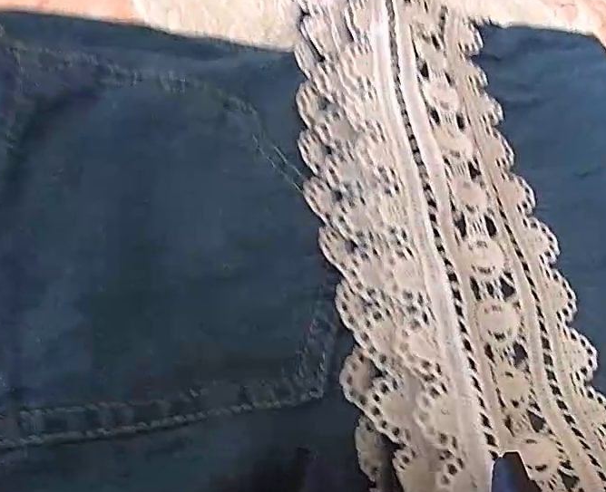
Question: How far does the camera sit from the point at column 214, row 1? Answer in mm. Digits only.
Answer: 241

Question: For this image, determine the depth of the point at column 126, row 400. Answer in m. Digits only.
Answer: 0.114

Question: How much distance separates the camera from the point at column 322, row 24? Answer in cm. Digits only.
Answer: 19.1

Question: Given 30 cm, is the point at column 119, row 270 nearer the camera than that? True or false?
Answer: true

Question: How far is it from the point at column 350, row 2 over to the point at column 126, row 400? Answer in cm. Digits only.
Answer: 15.2

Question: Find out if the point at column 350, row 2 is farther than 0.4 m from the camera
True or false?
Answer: false

